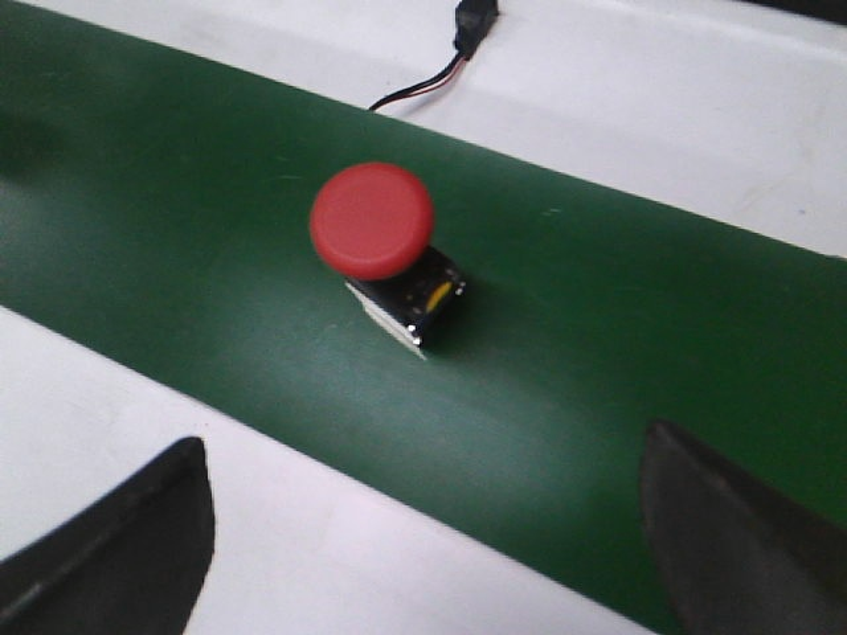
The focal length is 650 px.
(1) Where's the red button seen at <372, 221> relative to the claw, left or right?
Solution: The red button seen at <372, 221>? left.
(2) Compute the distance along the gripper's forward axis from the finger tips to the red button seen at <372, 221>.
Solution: The red button seen at <372, 221> is 3 in ahead.
